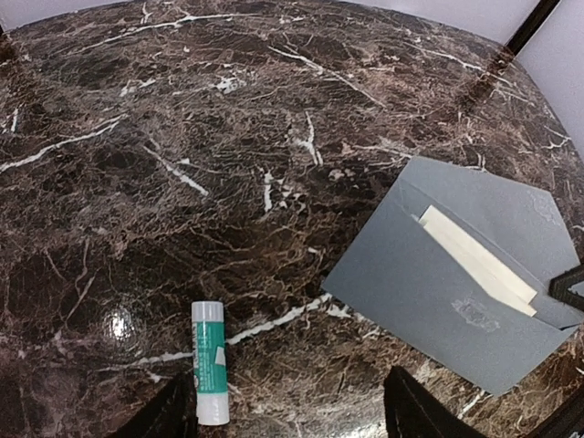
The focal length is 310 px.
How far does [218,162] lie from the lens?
28.3 centimetres

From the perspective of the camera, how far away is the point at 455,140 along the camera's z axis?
35.9 centimetres

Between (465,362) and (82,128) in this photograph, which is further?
(82,128)

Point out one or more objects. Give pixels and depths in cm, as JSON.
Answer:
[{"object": "envelope", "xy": [429, 292], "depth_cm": 23.2}, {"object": "glue stick", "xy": [210, 364], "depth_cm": 19.3}]

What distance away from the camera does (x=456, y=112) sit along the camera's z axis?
1.263 ft

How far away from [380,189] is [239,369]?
0.695 feet

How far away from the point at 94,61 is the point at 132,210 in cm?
23.3

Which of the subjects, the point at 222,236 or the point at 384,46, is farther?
the point at 384,46

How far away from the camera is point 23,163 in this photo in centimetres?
24.5

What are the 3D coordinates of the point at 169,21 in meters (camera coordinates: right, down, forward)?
(-0.164, -0.283, 0.364)

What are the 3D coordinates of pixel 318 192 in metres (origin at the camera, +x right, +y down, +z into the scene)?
(0.031, -0.025, 0.287)

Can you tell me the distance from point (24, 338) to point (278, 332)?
21.9cm

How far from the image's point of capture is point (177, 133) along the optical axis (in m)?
0.29

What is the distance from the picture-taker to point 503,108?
427 mm

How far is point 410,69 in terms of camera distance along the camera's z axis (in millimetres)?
404

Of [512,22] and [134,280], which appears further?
[512,22]

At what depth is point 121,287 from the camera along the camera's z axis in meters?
0.22

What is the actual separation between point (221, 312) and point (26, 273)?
183mm
